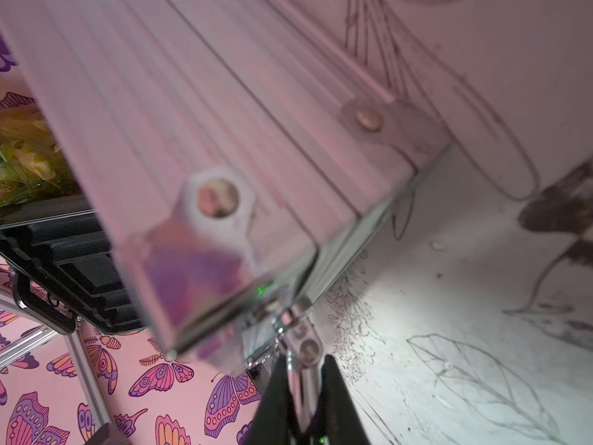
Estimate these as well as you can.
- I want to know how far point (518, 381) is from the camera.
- Approximately 0.073 meters.
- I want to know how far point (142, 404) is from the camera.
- Approximately 0.743 meters.
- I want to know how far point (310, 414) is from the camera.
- Approximately 0.074 meters.
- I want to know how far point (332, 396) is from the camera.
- Approximately 0.074 meters.
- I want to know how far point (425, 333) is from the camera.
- Approximately 0.097 meters.
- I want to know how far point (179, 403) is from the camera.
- Approximately 0.752 meters.
